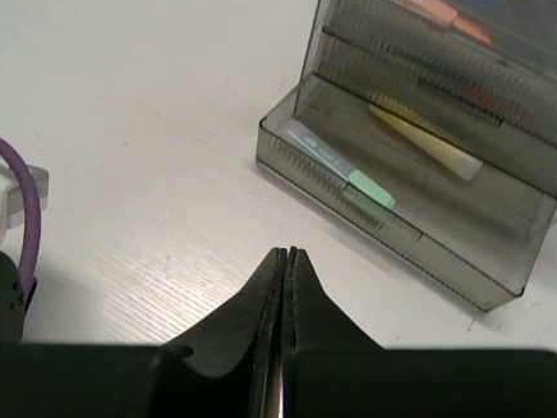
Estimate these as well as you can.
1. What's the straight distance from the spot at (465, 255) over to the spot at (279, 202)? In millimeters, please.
168
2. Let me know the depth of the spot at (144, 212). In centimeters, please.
41
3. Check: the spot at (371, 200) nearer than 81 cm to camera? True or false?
True.
